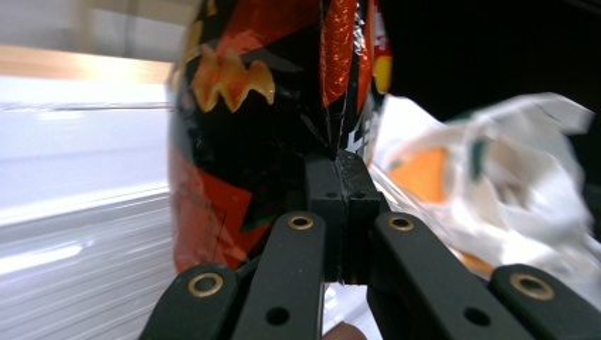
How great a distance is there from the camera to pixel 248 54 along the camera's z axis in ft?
0.39

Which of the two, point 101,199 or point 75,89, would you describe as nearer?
point 101,199

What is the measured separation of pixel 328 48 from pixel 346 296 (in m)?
0.19

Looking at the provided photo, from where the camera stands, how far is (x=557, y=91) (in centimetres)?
103.0

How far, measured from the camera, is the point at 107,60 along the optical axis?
0.36m

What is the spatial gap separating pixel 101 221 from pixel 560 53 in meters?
1.35

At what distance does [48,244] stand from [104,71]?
23.3 centimetres

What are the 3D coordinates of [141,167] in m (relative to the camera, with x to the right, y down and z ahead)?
(-0.129, -0.002, 0.247)

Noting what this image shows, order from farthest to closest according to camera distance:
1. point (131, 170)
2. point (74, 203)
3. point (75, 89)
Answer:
point (75, 89)
point (131, 170)
point (74, 203)

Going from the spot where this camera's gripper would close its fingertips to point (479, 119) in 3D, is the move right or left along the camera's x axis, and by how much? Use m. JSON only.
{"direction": "right", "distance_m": 0.178}

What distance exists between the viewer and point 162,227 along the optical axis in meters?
0.21

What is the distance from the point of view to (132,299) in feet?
0.57

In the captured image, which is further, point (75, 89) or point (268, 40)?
point (75, 89)

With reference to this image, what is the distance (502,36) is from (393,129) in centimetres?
95.5

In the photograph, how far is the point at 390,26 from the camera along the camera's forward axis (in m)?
1.46

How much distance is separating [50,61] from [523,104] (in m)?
0.50

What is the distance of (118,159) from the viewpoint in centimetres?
24.5

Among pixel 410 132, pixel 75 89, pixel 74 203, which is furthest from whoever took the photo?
pixel 410 132

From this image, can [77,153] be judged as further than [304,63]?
Yes

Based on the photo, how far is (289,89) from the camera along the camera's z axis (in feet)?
0.39

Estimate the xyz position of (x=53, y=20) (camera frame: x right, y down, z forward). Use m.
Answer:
(-1.315, -0.797, 1.624)

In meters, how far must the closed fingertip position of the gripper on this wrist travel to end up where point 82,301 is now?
0.15

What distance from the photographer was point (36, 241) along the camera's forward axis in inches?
6.99

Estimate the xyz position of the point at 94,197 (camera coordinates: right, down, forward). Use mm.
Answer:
(-143, 19, 212)

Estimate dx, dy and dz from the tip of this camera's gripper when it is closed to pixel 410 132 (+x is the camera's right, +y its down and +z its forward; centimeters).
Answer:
(18.1, -6.8, 42.4)

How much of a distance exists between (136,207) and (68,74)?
0.649ft

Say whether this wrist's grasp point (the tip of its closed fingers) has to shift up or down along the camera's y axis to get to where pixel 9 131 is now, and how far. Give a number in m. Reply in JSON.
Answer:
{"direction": "up", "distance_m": 0.031}
